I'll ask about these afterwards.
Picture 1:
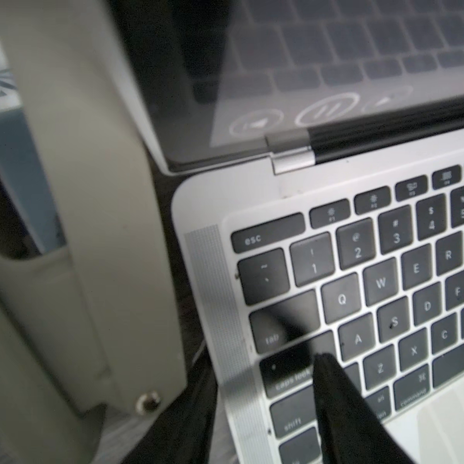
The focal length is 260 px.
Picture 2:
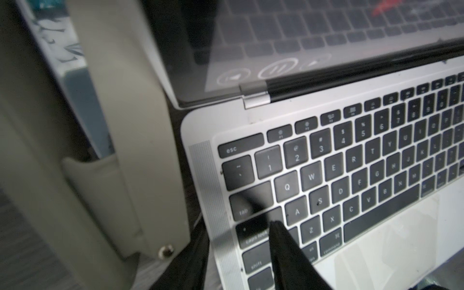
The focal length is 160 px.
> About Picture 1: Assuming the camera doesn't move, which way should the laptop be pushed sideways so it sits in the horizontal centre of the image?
Left.
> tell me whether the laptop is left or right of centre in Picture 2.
Right.
